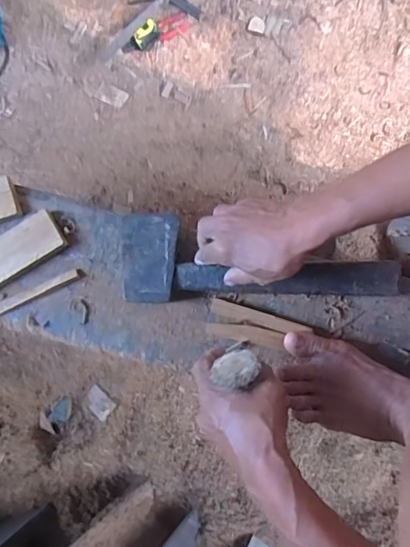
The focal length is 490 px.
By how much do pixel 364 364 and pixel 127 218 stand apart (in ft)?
1.089

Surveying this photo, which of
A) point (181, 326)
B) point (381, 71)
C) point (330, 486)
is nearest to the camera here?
point (181, 326)

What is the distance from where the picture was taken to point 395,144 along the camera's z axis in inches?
47.96

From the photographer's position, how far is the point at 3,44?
1339mm

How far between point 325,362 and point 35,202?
1.386 feet

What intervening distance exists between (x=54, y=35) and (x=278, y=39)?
0.597 meters

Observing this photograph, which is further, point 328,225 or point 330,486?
point 330,486

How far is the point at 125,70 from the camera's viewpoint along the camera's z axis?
132.9cm

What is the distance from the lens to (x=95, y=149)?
131.1cm

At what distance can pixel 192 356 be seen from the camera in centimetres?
61.8

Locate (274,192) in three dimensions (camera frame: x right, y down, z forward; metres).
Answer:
(0.179, -0.205, 1.231)

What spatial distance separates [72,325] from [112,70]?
0.918m

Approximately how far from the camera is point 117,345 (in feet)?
2.071

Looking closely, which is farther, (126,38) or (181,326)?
(126,38)

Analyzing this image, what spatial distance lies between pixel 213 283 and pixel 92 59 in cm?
98.8

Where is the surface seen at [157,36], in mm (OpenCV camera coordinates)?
(-120, -625, 1311)

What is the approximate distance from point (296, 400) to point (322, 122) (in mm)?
897

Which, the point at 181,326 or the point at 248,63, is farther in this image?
the point at 248,63

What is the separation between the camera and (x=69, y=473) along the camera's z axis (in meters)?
1.046

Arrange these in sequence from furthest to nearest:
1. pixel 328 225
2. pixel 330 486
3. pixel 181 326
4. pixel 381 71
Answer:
pixel 381 71 → pixel 330 486 → pixel 181 326 → pixel 328 225

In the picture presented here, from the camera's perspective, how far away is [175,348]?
621 mm

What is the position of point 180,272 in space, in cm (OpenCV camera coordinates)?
(-2.7, -0.2, 59.6)

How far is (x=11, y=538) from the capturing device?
3.066ft
